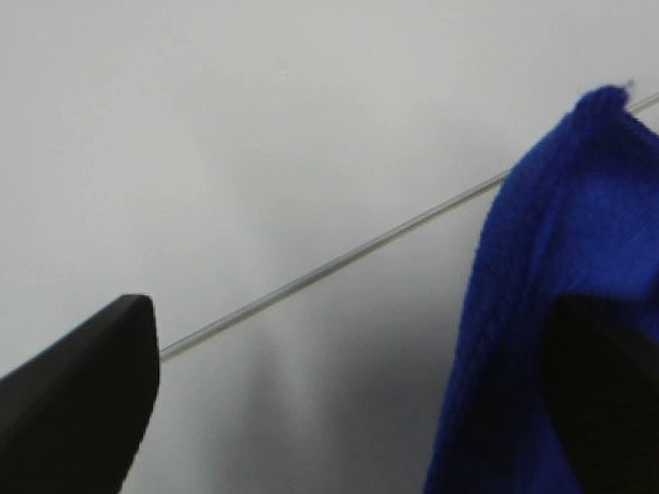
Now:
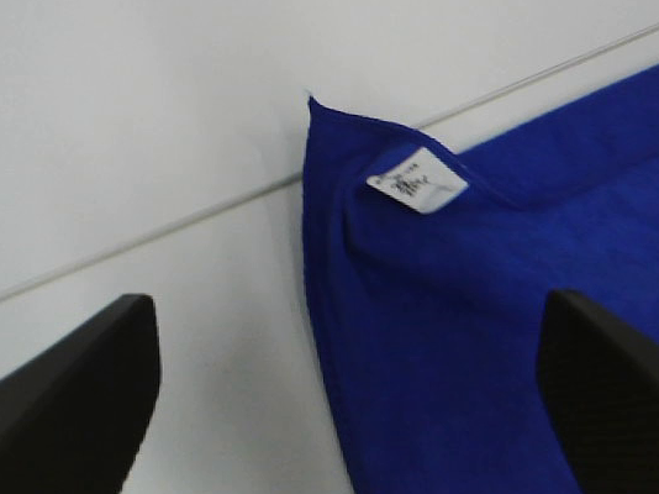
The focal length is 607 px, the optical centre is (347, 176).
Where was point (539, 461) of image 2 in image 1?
out of view
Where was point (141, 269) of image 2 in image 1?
hidden
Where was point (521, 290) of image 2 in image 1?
hidden
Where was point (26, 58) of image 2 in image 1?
out of view
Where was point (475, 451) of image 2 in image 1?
out of view
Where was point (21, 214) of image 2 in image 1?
out of view
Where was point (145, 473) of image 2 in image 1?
out of view
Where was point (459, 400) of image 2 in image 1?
out of view
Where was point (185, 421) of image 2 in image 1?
out of view
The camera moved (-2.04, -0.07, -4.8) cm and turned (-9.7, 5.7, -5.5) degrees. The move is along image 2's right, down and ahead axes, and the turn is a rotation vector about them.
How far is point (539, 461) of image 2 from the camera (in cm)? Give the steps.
In image 1: out of view, so can't triangulate
Depth: about 22.4 cm
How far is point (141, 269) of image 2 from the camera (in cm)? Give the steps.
In image 1: hidden, so can't triangulate
Depth: about 25.2 cm
